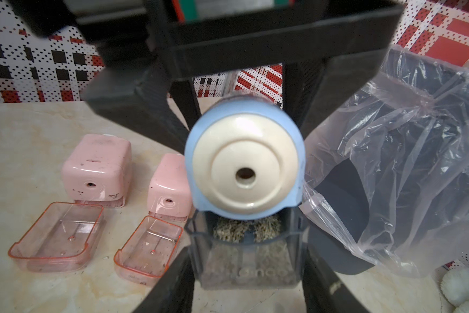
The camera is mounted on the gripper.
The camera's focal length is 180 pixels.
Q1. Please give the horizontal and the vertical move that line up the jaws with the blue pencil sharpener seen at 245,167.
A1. 0.1 cm left and 5.1 cm up to line up with the blue pencil sharpener seen at 245,167.

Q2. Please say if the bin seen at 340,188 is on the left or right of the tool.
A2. That's right.

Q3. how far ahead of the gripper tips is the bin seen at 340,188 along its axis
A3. 14.3 cm or so.

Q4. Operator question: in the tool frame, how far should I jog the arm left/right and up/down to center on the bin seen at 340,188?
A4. In the gripper frame, pointing the fingers straight at the bin seen at 340,188 calls for a shift of 12.9 cm right and 5.8 cm down.

